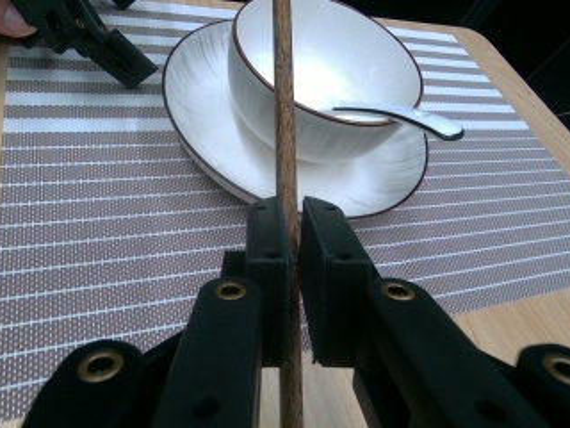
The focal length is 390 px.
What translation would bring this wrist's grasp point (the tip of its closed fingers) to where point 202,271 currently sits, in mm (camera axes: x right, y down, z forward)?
(-43, 22, 88)

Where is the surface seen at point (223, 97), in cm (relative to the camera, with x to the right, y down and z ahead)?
(-4.4, -8.2, 26.8)

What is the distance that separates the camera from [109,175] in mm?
213

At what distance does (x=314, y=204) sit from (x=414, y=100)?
0.478ft

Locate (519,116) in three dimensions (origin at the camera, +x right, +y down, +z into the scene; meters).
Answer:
(0.231, -0.097, 0.404)

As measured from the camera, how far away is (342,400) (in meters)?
0.190

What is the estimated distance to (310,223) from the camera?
0.312 feet

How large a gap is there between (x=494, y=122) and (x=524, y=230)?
12.6 centimetres

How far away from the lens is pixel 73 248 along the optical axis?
18.4cm

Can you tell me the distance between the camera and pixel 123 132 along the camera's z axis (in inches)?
9.17

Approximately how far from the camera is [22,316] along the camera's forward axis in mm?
160

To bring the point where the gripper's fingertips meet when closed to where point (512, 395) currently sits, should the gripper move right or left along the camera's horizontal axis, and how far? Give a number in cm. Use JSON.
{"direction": "right", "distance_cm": 3.0}

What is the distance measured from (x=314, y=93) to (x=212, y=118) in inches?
2.68

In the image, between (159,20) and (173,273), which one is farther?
(159,20)

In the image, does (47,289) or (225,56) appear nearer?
(47,289)

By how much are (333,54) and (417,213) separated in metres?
0.122

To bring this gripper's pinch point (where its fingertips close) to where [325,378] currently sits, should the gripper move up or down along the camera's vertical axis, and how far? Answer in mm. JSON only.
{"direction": "down", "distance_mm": 73}

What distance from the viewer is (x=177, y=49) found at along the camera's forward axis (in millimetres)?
243

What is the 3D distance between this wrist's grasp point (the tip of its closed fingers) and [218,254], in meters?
0.104

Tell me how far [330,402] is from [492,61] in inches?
17.05

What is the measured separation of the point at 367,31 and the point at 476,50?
0.903 feet

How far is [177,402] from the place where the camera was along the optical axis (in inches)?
1.90

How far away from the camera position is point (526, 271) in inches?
11.11

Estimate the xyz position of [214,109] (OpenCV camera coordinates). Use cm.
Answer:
(-4.8, -7.0, 25.8)

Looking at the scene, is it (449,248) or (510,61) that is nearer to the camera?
(449,248)

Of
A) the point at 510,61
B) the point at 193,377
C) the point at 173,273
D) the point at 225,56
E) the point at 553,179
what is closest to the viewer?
the point at 193,377

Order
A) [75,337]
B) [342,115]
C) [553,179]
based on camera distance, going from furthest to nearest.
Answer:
1. [553,179]
2. [342,115]
3. [75,337]
